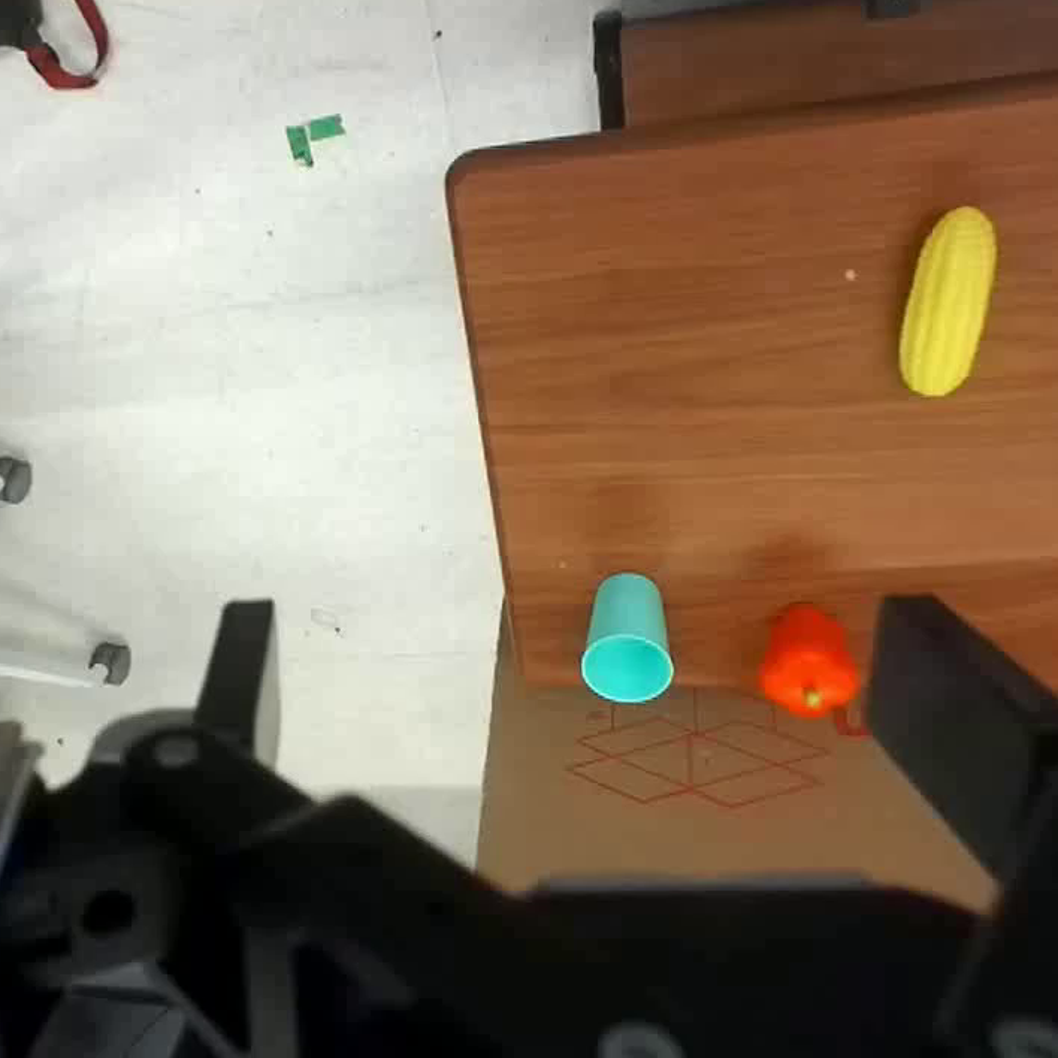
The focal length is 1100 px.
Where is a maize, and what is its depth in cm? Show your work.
Position in the image: (948, 301)
Endpoints: (925, 397), (971, 207)
Size in the image = sqrt((971 - 925)^2 + (397 - 207)^2) = 195 px
True size: about 9.8 cm
Depth = focal length * true size / size in the image = 1100 * 9.8 / 195 = 55.3 cm
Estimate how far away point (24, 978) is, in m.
0.110
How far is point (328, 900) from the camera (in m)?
0.085
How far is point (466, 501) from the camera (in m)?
1.643
